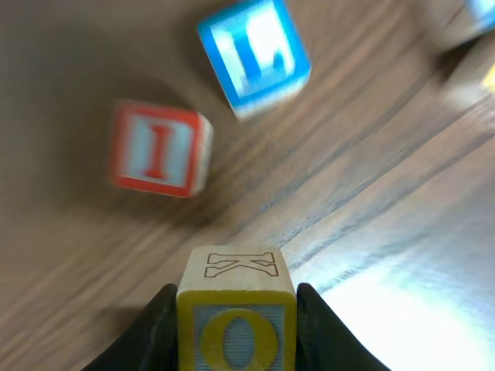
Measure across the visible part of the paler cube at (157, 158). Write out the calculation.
True size ≈ 3.0 cm
Edge pixels: (152, 192), (167, 107)
Apparent size = √((167 - 152)² + (192 - 107)²) = 86 px
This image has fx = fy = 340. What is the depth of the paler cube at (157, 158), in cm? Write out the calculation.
Distance from the camera = focal length × true size / apparent size = 340 × 3.0 / 86 = 11.9 cm
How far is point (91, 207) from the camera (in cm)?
15.1
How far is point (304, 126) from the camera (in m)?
0.14
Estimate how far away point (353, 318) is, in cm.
15.1
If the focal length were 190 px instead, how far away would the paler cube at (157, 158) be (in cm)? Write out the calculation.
Distance from the camera = focal length × true size / apparent size = 190 × 3.0 / 86 = 6.6 cm
